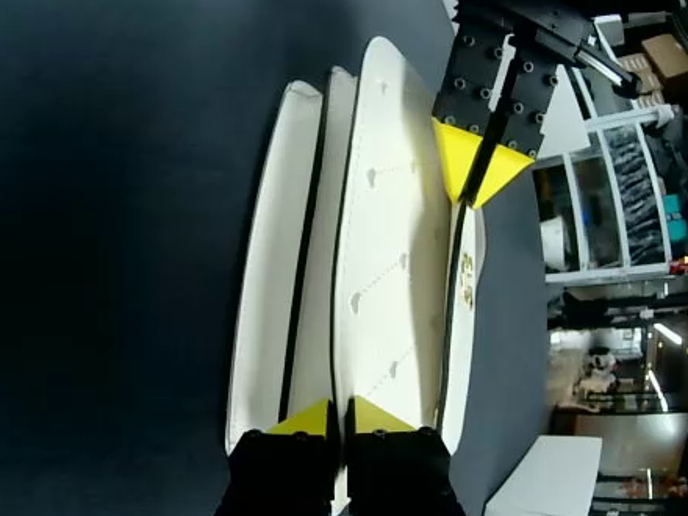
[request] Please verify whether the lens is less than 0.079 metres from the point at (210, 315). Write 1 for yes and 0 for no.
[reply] 0
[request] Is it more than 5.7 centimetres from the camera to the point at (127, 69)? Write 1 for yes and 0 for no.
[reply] 1
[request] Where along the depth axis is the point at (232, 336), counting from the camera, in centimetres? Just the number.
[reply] 13.7
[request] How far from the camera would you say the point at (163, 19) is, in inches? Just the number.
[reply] 4.8
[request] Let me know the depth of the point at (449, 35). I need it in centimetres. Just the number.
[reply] 40.2
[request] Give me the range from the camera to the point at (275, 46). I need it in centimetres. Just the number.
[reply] 17.3
